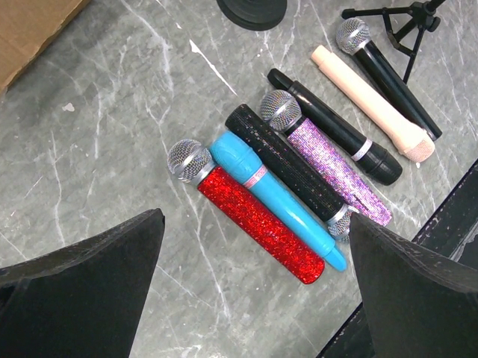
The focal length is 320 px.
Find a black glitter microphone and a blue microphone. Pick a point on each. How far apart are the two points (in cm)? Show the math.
Black glitter microphone: at (282, 159), depth ≈ 41.4 cm
Blue microphone: at (274, 197), depth ≈ 40.2 cm
Difference across the image ≈ 4.8 cm
Depth difference = 41.4 − 40.2 = 1.2 cm
Total distance = √(difference across the image² + depth difference²) = √(4.8² + 1.2²) = 4.9 cm
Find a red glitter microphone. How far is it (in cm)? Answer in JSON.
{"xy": [252, 216], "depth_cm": 38.8}
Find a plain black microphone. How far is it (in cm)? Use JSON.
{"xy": [334, 127], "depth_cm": 45.2}
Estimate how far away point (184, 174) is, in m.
0.368
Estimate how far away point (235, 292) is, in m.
0.397
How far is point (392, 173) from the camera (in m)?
0.459
